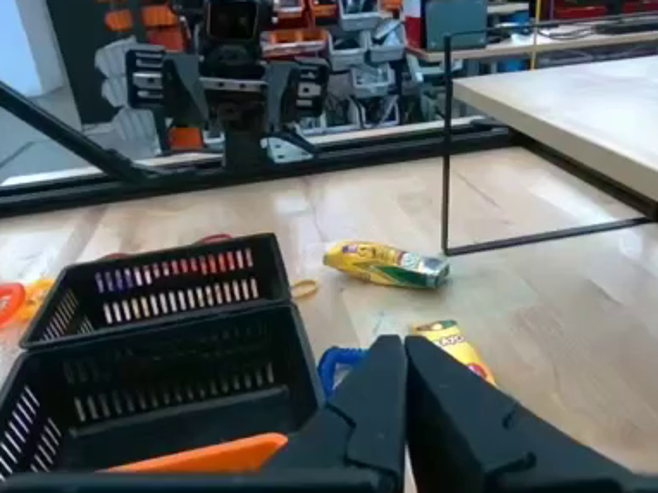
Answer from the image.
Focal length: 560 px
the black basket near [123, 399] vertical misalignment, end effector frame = down: 13.5 cm
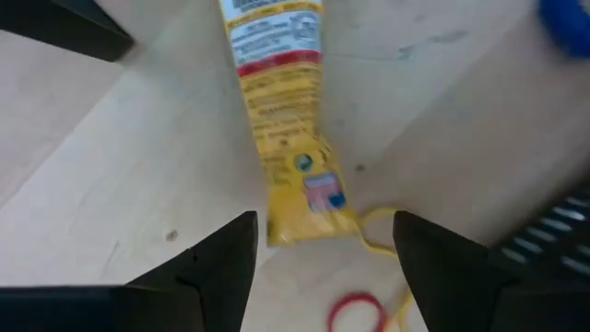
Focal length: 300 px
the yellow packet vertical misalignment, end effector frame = up: 6.5 cm
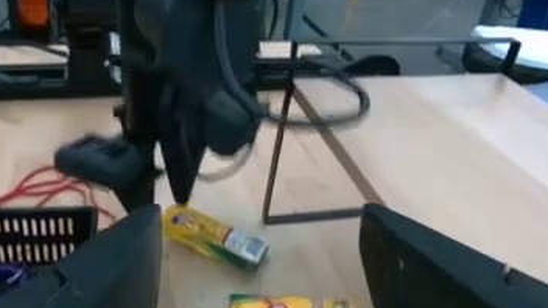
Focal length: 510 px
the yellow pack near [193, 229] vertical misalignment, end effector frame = down: 16.7 cm
